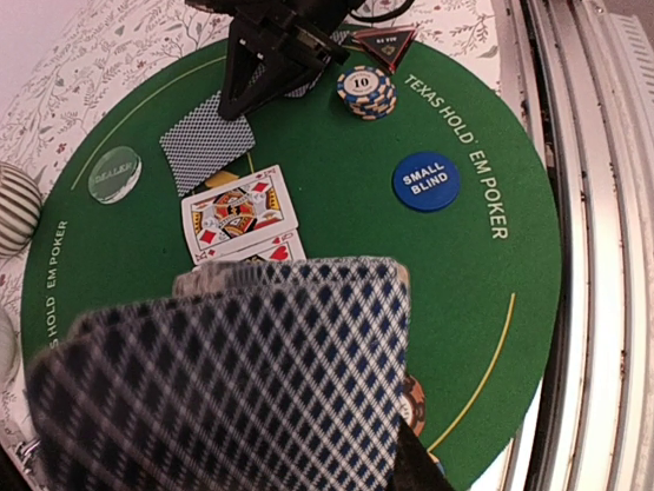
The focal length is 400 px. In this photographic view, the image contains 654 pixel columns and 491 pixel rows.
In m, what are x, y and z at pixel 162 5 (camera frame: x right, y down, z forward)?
(-0.238, -0.349, 0.477)

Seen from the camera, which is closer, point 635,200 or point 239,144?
point 635,200

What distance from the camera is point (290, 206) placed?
0.951 ft

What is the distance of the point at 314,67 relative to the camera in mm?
269

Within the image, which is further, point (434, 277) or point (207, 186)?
point (207, 186)

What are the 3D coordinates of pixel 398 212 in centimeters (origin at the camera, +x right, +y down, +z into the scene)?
(5.0, -2.3, 27.4)

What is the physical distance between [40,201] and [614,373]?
20.43 inches

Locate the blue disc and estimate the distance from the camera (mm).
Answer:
[424, 180], 276 mm

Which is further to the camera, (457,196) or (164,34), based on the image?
(164,34)

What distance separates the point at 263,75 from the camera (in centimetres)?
26.4

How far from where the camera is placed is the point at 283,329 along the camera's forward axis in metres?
0.055

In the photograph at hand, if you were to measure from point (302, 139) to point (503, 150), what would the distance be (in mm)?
159

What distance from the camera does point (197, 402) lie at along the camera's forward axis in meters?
0.046

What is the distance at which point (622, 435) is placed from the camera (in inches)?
7.32

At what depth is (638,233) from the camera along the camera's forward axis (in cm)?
22.9

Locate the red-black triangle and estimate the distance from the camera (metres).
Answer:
[385,42], 0.335 metres

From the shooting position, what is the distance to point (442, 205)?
0.267 metres

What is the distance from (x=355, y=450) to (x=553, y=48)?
1.274ft

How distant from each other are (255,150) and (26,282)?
0.271 metres
